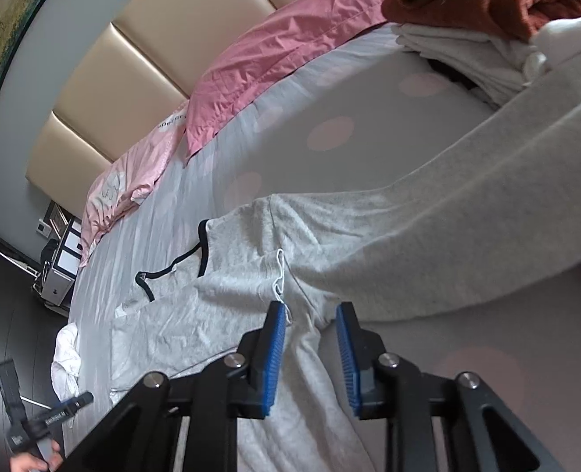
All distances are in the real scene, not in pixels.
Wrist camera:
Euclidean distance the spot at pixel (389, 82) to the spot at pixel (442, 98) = 10.0 cm
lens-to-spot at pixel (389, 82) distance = 32.4 cm
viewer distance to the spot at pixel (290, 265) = 27.0 cm
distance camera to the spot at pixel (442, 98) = 25.3 cm
